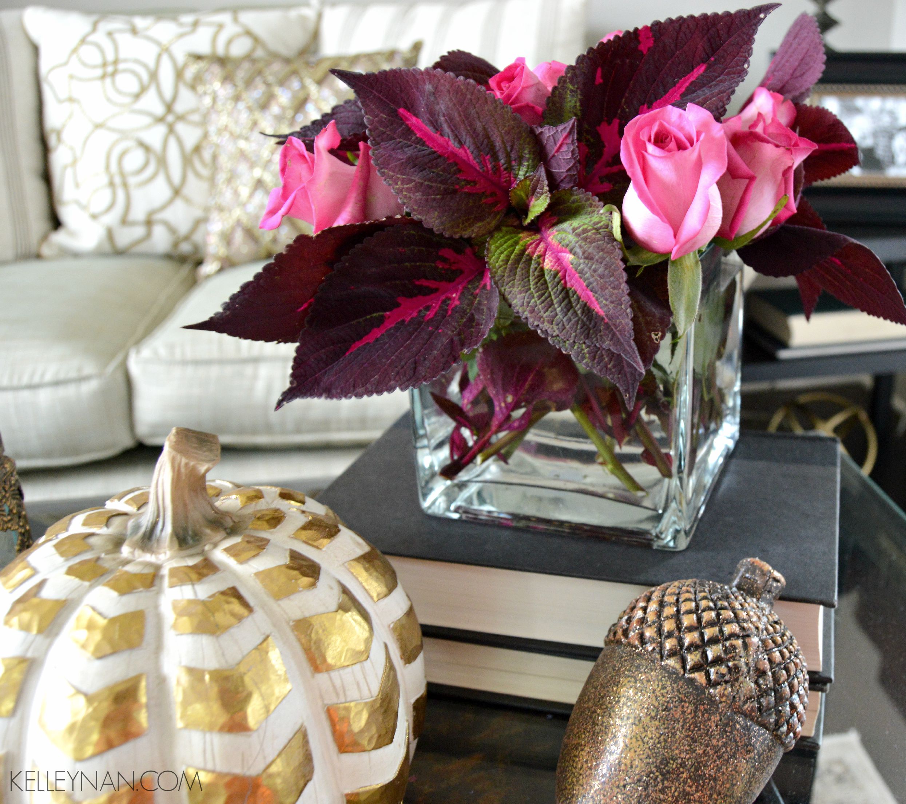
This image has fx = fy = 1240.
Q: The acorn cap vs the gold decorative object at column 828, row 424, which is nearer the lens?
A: Pretty sure it's the acorn cap.
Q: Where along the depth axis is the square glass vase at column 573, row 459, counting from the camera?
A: Roughly 58.8 centimeters.
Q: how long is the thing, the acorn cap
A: around 7.8 centimeters
